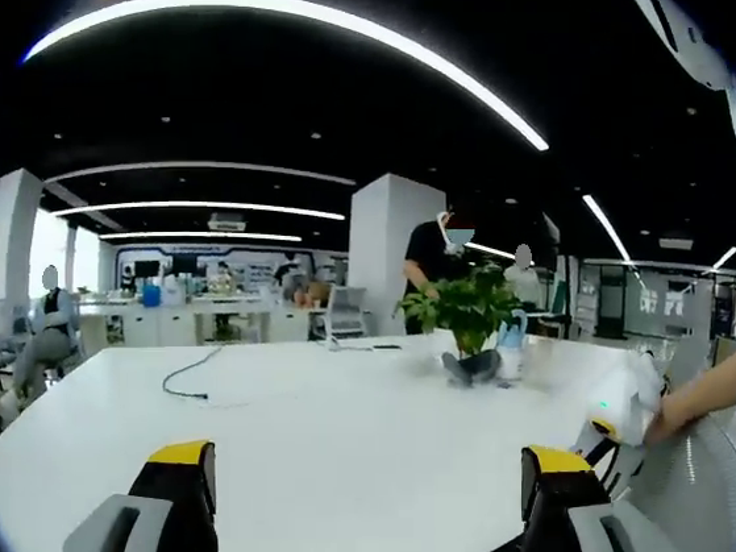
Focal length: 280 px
Which has more distance from the camera: pixel (468, 496) or pixel (191, 311)? Tell me briefly.
=> Comparing how far pixel (191, 311) and pixel (468, 496) are from the camera, the farther is pixel (191, 311).
depth of pixel (203, 493)
Tell me briefly.
=> Pixel (203, 493) has a depth from the camera of 58 millimeters.
Which is farther from the spot the photo was taken from, pixel (146, 295) or pixel (319, 351)? Tell me briefly.
=> Of pixel (146, 295) and pixel (319, 351), the more remote from the camera is pixel (146, 295).
Is the distance from the camera to pixel (400, 501) greater than the distance to pixel (195, 164)?
=> no
